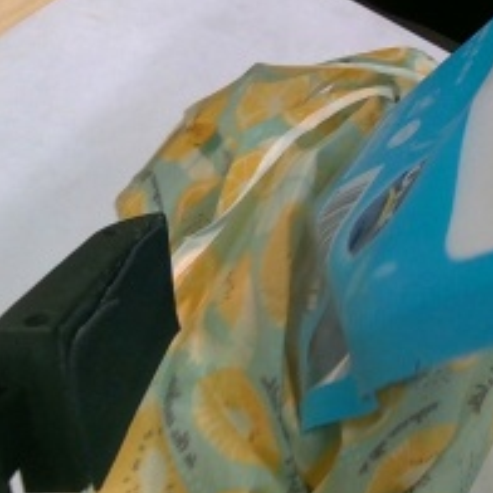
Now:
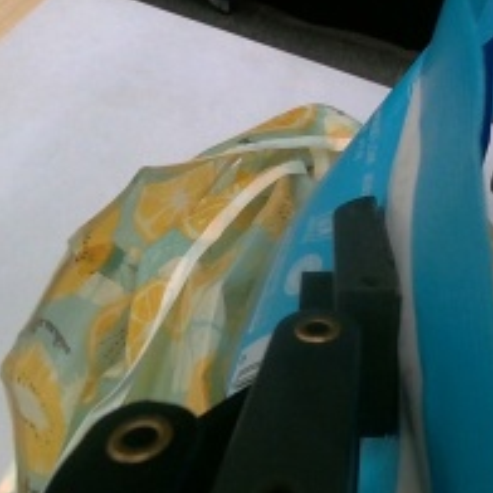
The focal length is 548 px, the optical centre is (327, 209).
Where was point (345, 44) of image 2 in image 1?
hidden
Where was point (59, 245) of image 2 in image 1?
[151, 138]
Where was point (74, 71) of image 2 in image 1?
out of view
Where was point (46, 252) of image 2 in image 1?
[140, 142]
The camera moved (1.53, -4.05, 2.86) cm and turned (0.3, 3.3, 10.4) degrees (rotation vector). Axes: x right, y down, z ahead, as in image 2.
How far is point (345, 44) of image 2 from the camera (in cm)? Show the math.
Match in image 1: hidden, so can't triangulate
Depth by eye ~ 150.8 cm
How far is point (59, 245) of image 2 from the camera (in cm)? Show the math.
Match in image 1: (151, 138)
Lens distortion: small
Corrected for the turn = (151, 138) rotated by (-0.3, -3.3, -10.4) degrees = (106, 176)
Parallax in y = 176 - 245 = -69 px
Pixels from centre = 176 - 209 = -33 px
Depth = (focal length * move down - pixels from centre * move ahead) / parallax = (548 * (-4.05) - (-33) * 2.86) / (-69) = (-2219.4 - (-94.38)) / (-69) = -2125.02 / (-69) = 30.8 cm
